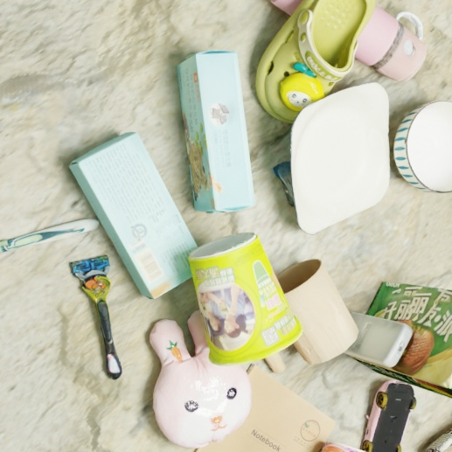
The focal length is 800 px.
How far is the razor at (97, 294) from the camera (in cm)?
90.6
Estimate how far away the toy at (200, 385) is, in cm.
94.8
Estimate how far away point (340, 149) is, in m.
0.960
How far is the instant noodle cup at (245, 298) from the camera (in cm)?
88.7
